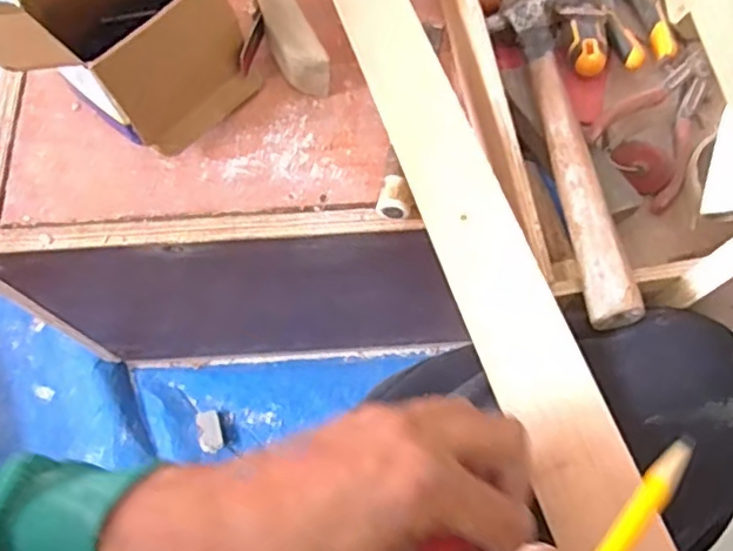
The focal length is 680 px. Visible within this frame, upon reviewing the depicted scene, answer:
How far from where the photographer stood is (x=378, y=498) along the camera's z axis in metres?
0.261

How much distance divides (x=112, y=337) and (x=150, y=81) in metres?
0.347

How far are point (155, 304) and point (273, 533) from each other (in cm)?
49.1

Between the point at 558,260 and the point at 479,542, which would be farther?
the point at 558,260

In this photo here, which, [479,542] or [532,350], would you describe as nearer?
[479,542]

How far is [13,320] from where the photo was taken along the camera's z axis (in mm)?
902

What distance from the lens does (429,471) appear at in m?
0.266

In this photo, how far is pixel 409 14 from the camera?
51.3 cm

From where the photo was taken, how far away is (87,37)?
0.580m

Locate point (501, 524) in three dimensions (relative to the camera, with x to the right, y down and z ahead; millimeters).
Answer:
(55, 100, 272)

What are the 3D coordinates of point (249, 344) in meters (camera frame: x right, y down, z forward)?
(-0.138, 0.083, 0.828)

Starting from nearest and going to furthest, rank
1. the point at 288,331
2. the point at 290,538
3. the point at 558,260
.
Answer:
1. the point at 290,538
2. the point at 558,260
3. the point at 288,331

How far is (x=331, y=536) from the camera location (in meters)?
0.256

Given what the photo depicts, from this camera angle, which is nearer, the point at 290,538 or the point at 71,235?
the point at 290,538

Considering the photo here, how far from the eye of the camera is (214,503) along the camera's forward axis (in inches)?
10.40

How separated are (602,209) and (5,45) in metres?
0.411

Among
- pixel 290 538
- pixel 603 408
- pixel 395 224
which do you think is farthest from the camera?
pixel 395 224

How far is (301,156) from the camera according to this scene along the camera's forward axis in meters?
0.577

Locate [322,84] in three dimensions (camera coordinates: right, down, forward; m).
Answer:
(-0.036, -0.160, 0.577)

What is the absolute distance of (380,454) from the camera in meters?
0.274

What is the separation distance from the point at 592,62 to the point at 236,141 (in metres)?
0.303

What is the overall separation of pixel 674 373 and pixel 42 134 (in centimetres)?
53.4

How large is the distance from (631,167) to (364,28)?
0.230 metres
